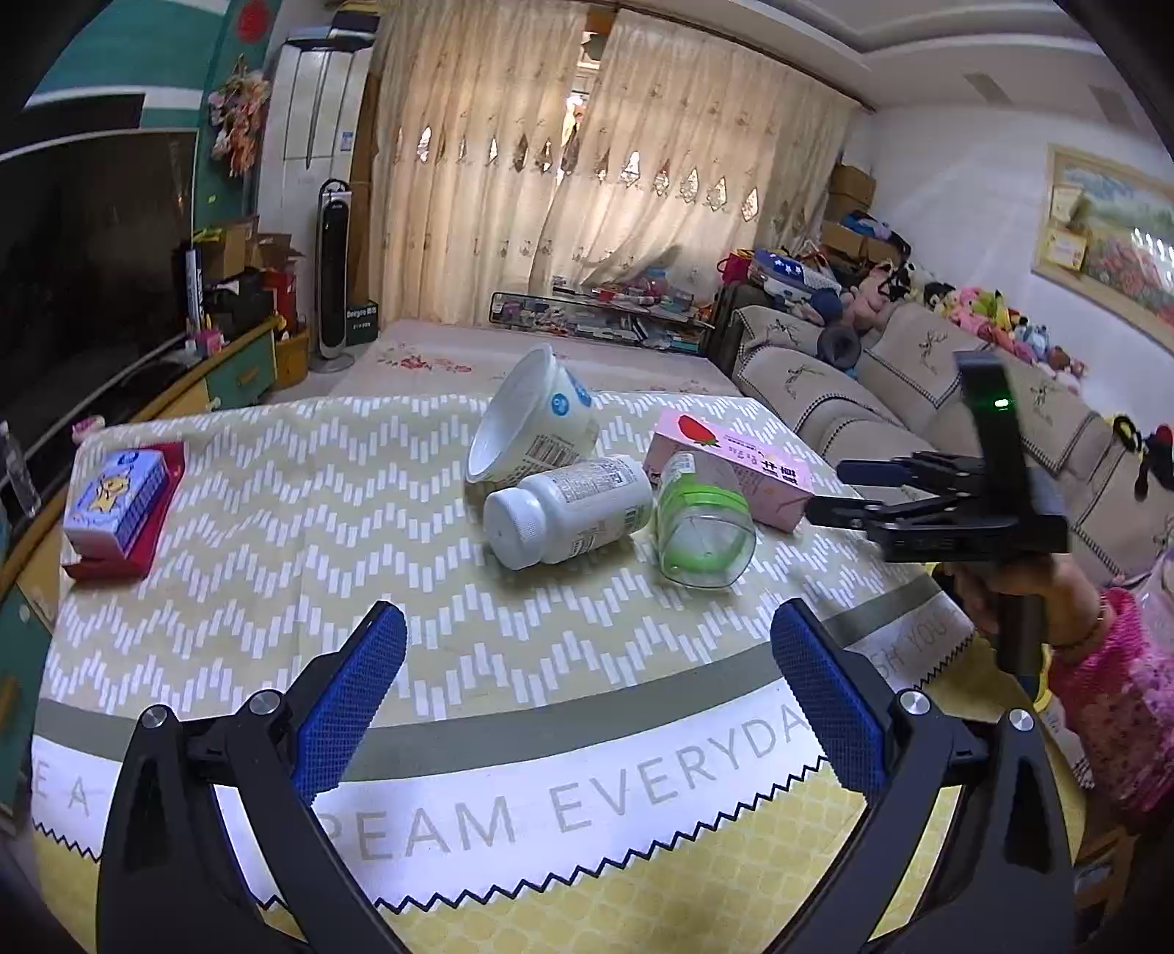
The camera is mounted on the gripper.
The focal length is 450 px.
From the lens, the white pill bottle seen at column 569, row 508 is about 21.0 centimetres away.
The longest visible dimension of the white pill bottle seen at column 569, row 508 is 8.8 centimetres.
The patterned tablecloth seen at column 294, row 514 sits 21.5 centimetres from the camera.
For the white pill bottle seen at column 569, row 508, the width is 4.3 centimetres.
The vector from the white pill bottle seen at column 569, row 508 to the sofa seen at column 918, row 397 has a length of 202.3 centimetres.
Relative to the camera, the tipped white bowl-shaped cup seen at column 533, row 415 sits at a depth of 22.7 centimetres.
